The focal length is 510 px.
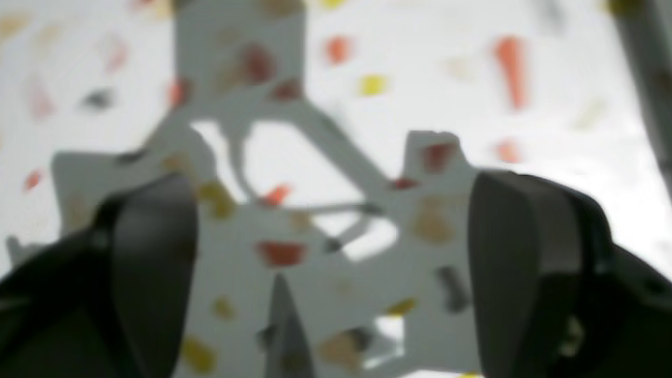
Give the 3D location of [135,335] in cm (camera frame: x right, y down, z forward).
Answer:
(-3.3, 2.4, 8.1)

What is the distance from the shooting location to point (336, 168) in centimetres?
15.2

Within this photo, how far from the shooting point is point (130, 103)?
0.536 ft

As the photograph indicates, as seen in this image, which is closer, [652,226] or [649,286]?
[649,286]

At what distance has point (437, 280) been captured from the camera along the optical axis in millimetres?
149

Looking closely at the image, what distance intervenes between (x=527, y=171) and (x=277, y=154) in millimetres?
72

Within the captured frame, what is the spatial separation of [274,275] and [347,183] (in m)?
0.04

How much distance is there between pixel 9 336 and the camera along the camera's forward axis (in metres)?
0.06

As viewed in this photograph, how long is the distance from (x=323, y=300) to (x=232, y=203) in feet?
0.14

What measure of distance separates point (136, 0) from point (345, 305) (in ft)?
0.36

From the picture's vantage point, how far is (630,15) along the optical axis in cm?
13.0

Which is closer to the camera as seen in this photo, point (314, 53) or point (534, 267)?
point (534, 267)

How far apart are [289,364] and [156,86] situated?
0.319 ft

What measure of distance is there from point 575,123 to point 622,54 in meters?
0.02

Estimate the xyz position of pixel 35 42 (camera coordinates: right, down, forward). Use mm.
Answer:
(-95, -46, 168)

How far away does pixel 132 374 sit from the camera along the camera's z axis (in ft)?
0.27

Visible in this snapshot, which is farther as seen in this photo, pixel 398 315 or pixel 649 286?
pixel 398 315

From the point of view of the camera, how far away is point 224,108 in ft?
0.52

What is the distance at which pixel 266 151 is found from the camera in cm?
15.6

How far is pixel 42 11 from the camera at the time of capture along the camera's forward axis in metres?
0.17

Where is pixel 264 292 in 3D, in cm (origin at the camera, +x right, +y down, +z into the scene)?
(-2.3, 3.4, 16.1)
